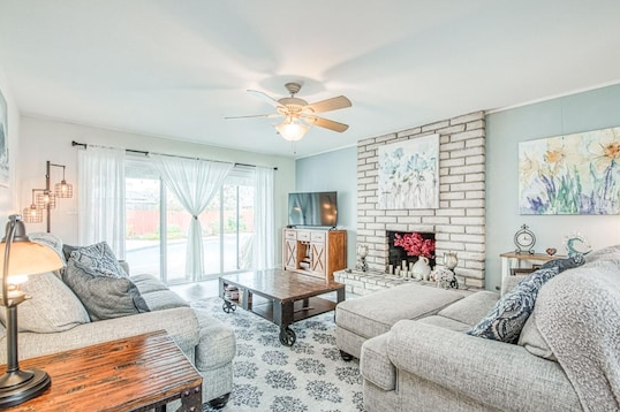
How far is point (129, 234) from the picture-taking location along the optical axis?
487 centimetres

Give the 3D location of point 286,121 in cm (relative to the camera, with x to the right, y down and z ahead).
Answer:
(-20, -75, 284)

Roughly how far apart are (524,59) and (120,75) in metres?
3.35

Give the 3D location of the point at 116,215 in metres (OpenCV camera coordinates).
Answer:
(-2.71, 0.14, 4.62)

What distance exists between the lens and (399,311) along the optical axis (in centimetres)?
228

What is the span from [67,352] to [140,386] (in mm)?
519

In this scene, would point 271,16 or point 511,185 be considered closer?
point 271,16

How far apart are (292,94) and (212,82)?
2.34ft

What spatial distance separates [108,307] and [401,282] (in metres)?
3.31

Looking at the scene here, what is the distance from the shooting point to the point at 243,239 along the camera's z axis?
6070 mm

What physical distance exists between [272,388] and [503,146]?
11.2 feet

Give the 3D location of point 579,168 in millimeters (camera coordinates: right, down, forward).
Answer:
(2644, -366, 2912)

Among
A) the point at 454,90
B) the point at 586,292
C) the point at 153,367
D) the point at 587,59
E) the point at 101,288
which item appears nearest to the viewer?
the point at 586,292

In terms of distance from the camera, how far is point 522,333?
1302 mm

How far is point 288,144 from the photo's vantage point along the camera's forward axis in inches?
216

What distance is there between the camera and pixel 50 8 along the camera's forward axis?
1966mm

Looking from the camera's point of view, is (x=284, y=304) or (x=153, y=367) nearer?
(x=153, y=367)

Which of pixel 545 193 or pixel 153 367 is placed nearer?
pixel 153 367

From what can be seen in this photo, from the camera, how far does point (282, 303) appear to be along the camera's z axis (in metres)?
2.80

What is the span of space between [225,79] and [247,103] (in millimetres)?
568

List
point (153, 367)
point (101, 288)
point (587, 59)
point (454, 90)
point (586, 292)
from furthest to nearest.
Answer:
1. point (454, 90)
2. point (587, 59)
3. point (101, 288)
4. point (153, 367)
5. point (586, 292)

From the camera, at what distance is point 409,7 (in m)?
1.81

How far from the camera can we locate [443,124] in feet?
12.9
